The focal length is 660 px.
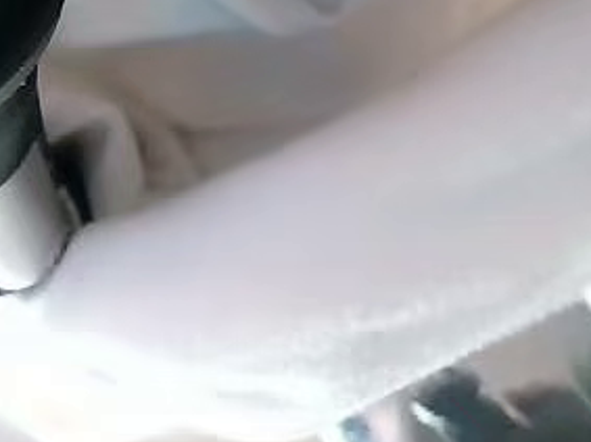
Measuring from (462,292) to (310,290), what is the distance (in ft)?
0.070

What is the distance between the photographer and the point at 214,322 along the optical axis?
99 mm

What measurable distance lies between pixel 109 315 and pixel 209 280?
0.056 feet

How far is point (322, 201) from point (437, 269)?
0.019 meters

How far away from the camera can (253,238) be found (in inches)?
3.87

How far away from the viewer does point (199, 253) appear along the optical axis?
9.9 centimetres

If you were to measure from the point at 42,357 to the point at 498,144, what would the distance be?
0.246ft

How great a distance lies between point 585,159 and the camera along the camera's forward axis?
103mm

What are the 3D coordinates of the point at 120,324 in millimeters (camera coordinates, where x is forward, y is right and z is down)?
(100, -27, 16)

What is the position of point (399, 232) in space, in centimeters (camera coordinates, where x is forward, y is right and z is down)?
(10.0, 1.4, 0.1)

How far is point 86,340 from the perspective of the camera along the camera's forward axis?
10.0cm

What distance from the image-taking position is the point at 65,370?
0.103 metres

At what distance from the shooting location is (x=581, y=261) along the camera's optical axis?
106mm

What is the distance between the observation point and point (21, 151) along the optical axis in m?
0.073

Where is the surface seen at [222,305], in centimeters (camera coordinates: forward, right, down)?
(9.9, -1.1, 1.3)

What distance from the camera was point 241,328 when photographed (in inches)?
3.93

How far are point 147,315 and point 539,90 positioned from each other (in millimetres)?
63

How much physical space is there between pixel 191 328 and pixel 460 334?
39mm
